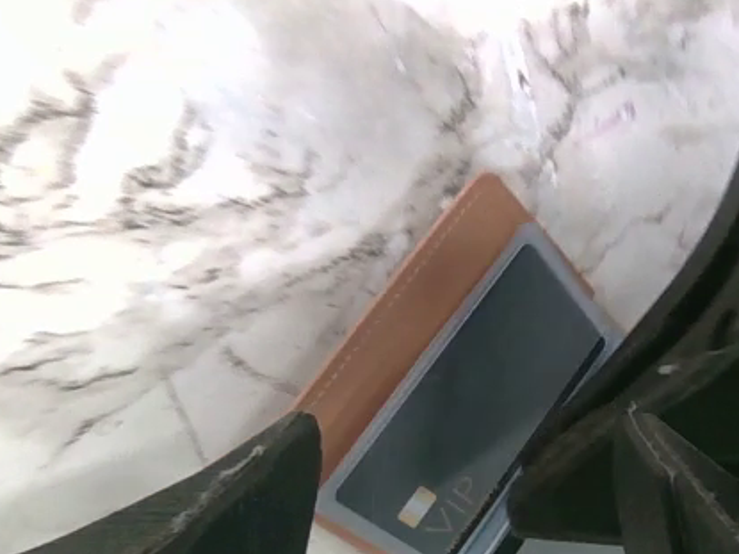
| depth at the surface at (139, 255) | 8.4 inches |
| viewer distance to the surface at (64, 248) | 8.2 inches |
| far object the surface at (218, 362) vs the surface at (716, 130) | The surface at (716, 130) |
| sensor-to-surface at (471, 148) distance | 9.3 inches |
| viewer distance to the surface at (155, 305) | 8.4 inches |
| the surface at (139, 255) → the surface at (155, 305) length | 0.5 inches |
| distance between the surface at (22, 93) and the surface at (218, 362) | 3.2 inches |
| distance from camera to the surface at (22, 93) | 8.1 inches |
